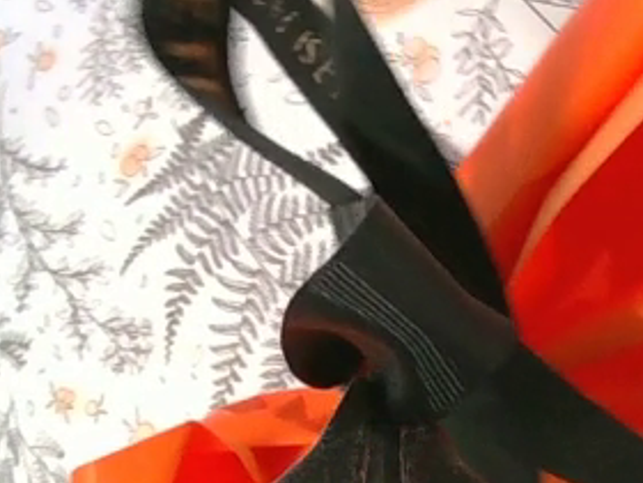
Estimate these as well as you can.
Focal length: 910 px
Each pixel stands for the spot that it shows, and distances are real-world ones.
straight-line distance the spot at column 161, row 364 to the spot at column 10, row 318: 82 mm
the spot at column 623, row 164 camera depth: 163 mm
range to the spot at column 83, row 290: 357 mm
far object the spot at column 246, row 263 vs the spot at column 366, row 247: the spot at column 246, row 263
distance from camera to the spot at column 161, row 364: 328 mm
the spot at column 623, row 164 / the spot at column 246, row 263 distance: 180 mm
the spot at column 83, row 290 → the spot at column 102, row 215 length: 31 mm
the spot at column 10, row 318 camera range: 372 mm
